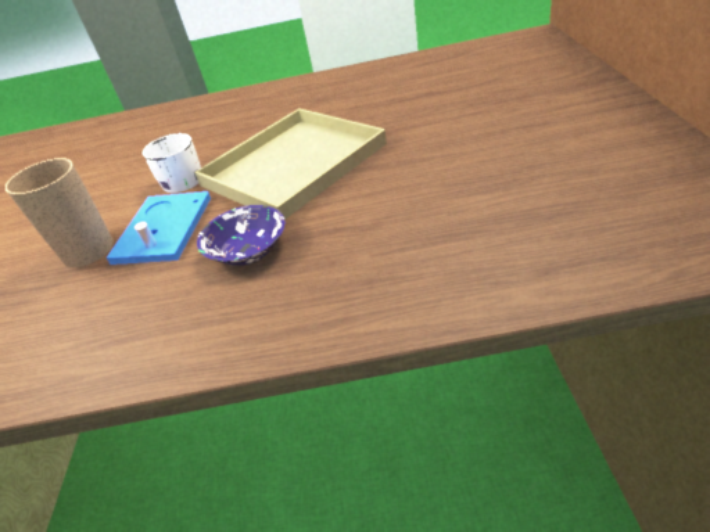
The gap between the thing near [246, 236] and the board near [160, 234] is 1.5 inches.
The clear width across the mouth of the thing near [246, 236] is 4.1 inches.
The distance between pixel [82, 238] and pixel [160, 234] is 3.8 inches.
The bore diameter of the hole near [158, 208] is 1.6 inches.
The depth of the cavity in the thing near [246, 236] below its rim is 0.9 inches.
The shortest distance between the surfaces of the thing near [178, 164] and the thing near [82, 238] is 4.4 inches.
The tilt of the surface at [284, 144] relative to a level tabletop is 0°.
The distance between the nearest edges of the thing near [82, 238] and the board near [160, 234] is 0.6 inches.
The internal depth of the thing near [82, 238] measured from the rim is 4.7 inches.
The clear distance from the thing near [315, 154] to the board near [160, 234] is 0.5 inches.
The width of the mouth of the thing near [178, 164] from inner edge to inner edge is 2.8 inches.
